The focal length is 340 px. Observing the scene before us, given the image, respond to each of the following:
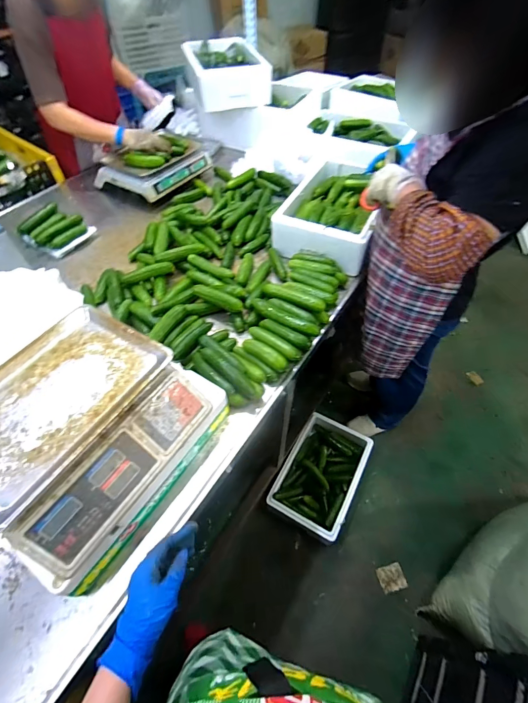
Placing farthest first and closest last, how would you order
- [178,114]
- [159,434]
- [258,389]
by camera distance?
1. [178,114]
2. [258,389]
3. [159,434]

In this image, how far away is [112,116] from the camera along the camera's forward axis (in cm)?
141.7

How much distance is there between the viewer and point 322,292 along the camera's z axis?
879 mm

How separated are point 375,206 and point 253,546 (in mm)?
1225

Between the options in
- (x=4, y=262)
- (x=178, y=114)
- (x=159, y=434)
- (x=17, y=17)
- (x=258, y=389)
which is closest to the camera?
(x=159, y=434)

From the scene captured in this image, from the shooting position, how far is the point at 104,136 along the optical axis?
1.27 metres

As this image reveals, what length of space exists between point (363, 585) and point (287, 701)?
3.858 ft

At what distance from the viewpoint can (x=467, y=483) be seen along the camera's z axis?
58.87 inches

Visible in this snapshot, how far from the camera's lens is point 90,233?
3.771 feet

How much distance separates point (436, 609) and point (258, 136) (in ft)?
6.36

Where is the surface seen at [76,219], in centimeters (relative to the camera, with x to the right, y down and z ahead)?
(-60.8, -43.0, 112.0)

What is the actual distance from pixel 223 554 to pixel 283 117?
174.1cm

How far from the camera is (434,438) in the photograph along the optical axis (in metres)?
1.55

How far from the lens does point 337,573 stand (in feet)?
4.16

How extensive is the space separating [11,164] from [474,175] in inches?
75.29

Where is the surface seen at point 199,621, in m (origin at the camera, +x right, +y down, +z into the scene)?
(-0.210, 0.881, 1.115)

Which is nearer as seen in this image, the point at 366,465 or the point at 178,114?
the point at 366,465

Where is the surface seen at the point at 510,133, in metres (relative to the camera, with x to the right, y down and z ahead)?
(0.429, -0.380, 0.592)

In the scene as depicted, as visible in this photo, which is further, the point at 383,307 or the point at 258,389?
the point at 383,307

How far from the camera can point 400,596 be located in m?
1.26

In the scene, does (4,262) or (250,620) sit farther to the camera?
(250,620)

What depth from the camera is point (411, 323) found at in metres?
0.98

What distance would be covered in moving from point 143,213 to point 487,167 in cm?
110.2
